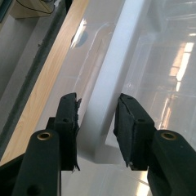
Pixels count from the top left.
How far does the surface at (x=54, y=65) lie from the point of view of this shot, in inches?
18.2 inches
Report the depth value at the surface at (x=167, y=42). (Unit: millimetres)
336 millimetres
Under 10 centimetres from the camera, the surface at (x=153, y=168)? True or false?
true
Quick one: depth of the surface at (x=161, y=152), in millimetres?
65 millimetres
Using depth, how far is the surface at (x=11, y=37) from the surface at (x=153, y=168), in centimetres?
201.4 centimetres
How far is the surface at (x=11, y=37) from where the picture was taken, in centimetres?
174.3 centimetres
